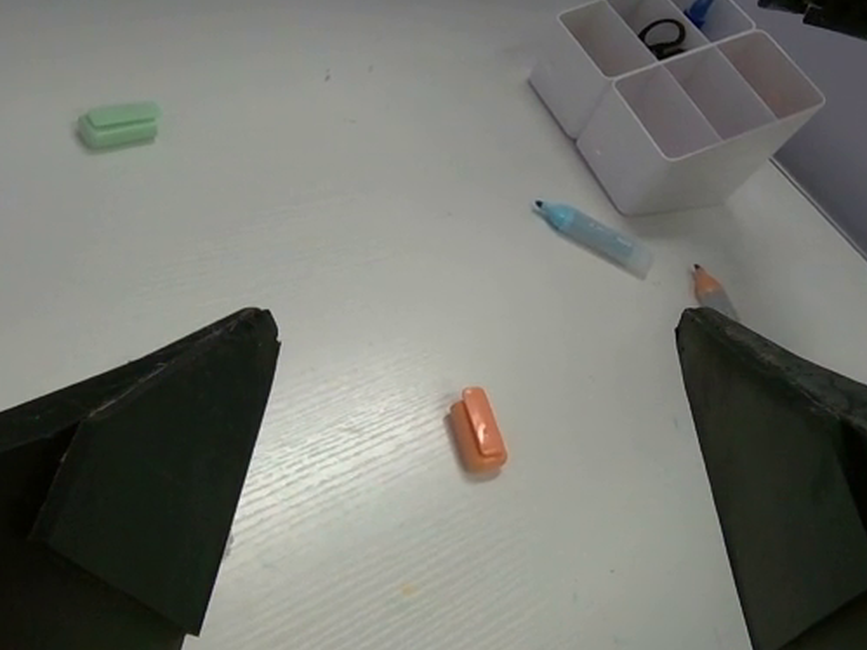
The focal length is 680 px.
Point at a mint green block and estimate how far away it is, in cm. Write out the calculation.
Pixel: (120, 127)
Opposite edges: (115, 104), (122, 147)
Span in the image = sqrt((122 - 115)**2 + (147 - 104)**2) = 44 px
True span ~ 2.6 cm
Depth = focal length * true span / span in the image = 680 * 2.6 / 44 = 40.2 cm
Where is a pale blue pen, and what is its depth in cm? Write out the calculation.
Pixel: (593, 238)
Opposite edges: (535, 203), (649, 265)
Span in the image = sqrt((649 - 535)**2 + (265 - 203)**2) = 130 px
True span ~ 10.4 cm
Depth = focal length * true span / span in the image = 680 * 10.4 / 130 = 54.4 cm
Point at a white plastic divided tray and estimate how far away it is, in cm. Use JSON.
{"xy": [692, 167], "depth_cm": 55.0}
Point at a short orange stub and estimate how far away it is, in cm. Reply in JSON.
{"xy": [476, 428], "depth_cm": 37.2}
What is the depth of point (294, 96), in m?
0.511
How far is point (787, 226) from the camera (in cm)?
67.2
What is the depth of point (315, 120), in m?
0.503
